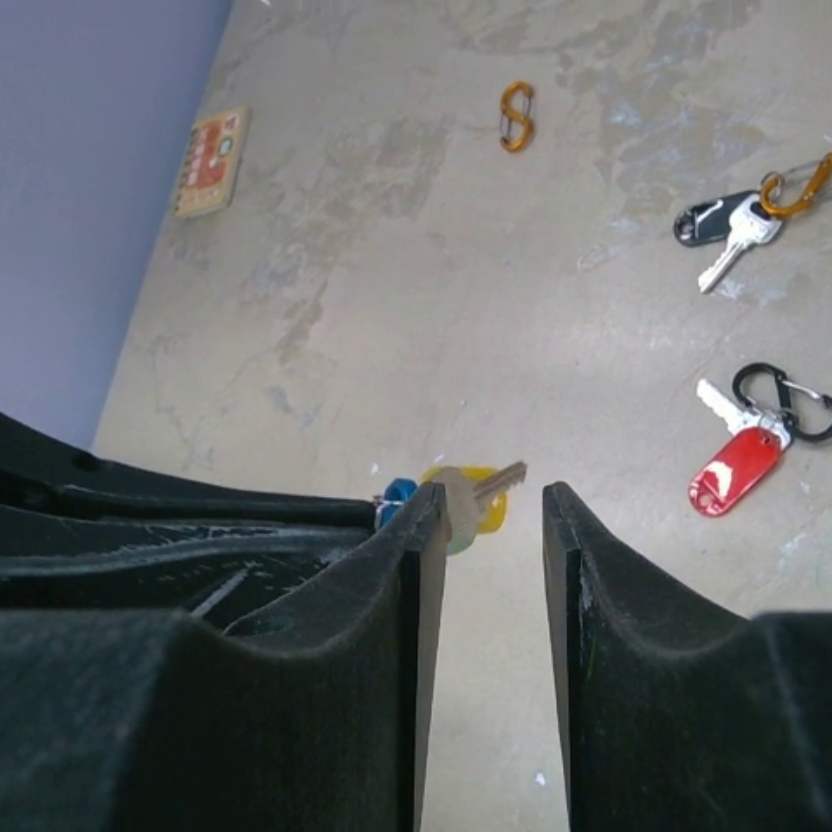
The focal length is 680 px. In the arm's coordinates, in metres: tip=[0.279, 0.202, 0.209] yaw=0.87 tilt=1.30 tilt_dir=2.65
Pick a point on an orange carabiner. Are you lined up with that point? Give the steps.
Orange carabiner: pixel (817, 189)
Where the gripper would land if lowered straight down: (755, 580)
Gap right in the picture ≈ 0.054 m
Gap up in the picture ≈ 0.175 m
Picture right, in the arm's axes = (cos(yaw), sin(yaw)) = (cos(0.87), sin(0.87)) = (0.645, 0.764)
Picture up, in the arm's axes = (-sin(yaw), cos(yaw)) = (-0.764, 0.645)
Move = gap right × picture right + gap up × picture up = 0.054 × (0.645, 0.764) + 0.175 × (-0.764, 0.645) = (-0.099, 0.154) m
Goal = tip + move = (0.279, 0.202) + (-0.099, 0.154) = (0.180, 0.356) m
Length of the move = √((-0.099)² + 0.154²) = 0.183 m
Lined up (within 0.02 m)? 0.183 ≥ 0.02, so no
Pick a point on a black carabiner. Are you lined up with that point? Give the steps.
Black carabiner: pixel (786, 385)
Where the gripper would land if lowered straight down: (755, 580)
Gap right in the picture ≈ 0.026 m
Gap up in the picture ≈ 0.084 m
Picture right, in the arm's axes = (cos(yaw), sin(yaw)) = (cos(0.87), sin(0.87)) = (0.645, 0.764)
Picture up, in the arm's axes = (-sin(yaw), cos(yaw)) = (-0.764, 0.645)
Move = gap right × picture right + gap up × picture up = 0.026 × (0.645, 0.764) + 0.084 × (-0.764, 0.645) = (-0.047, 0.074) m
Goal = tip + move = (0.279, 0.202) + (-0.047, 0.074) = (0.232, 0.276) m
Length of the move = √((-0.047)² + 0.074²) = 0.088 m
Lined up (within 0.02 m)? 0.088 ≥ 0.02, so no
